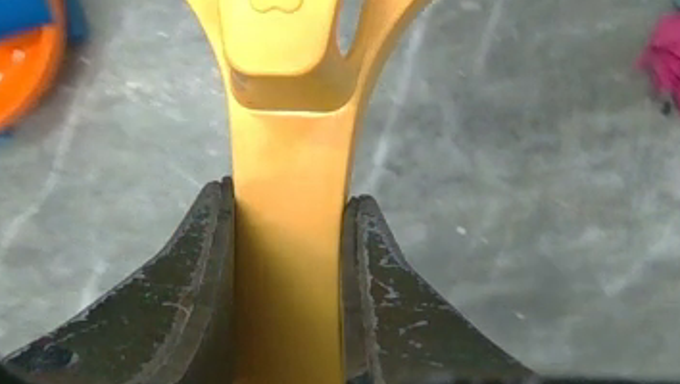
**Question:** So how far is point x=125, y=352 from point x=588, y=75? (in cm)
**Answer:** 31.7

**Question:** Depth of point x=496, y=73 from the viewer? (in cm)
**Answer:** 36.3

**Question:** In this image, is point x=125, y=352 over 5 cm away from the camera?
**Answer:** yes

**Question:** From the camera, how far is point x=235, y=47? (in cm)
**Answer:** 11.7

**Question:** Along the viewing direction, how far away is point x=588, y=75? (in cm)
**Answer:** 36.1

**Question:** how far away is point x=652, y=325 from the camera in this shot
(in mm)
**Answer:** 363

